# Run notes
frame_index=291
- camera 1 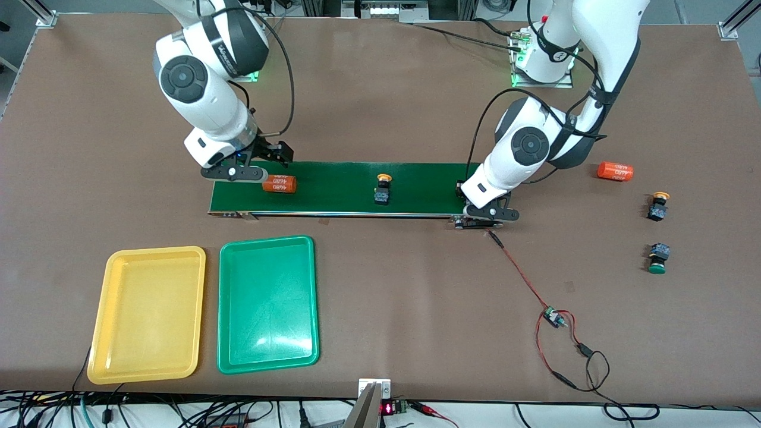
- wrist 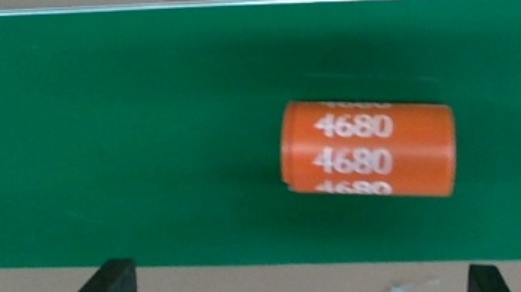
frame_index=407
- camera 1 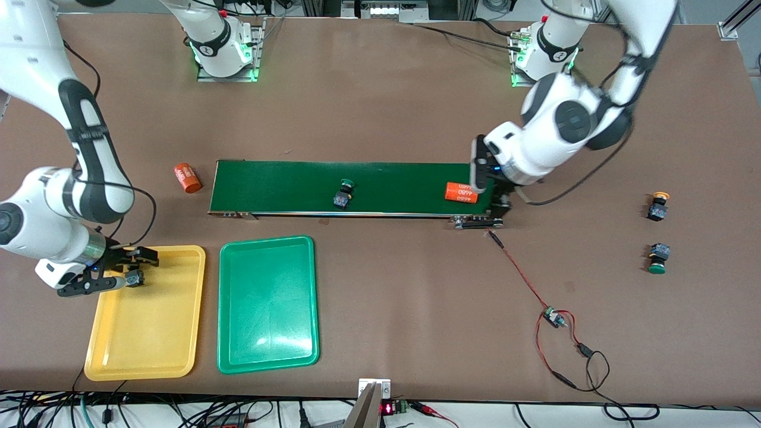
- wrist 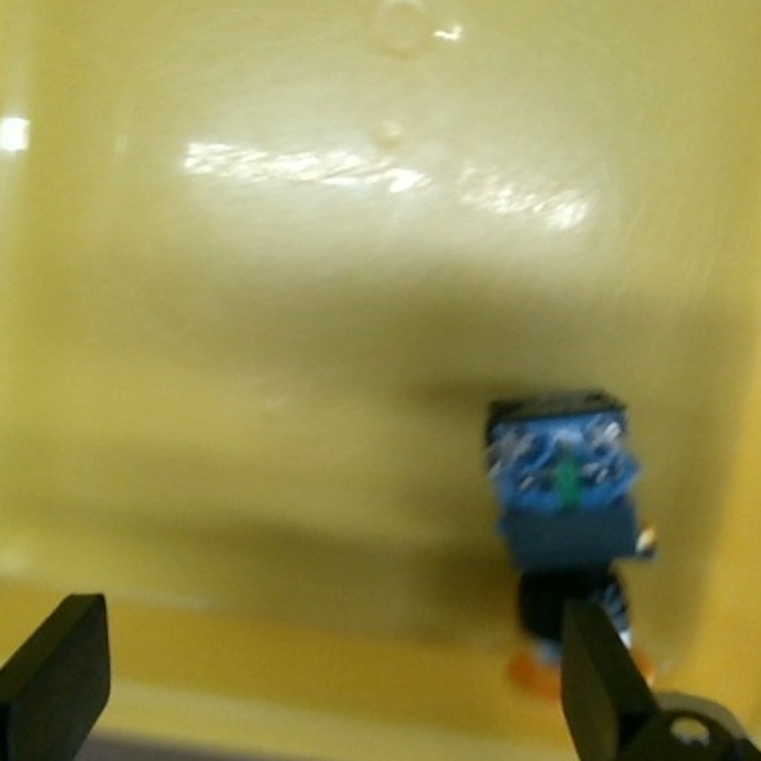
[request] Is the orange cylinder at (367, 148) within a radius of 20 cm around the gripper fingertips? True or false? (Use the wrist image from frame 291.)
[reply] True.
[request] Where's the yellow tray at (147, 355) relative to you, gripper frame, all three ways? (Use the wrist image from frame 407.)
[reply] It's 6.0 cm left, 4.7 cm up and 6.8 cm forward.
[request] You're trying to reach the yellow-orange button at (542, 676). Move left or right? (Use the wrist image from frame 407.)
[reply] Should be right.
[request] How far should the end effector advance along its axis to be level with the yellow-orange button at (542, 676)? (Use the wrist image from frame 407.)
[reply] About 4.3 cm, forward only.
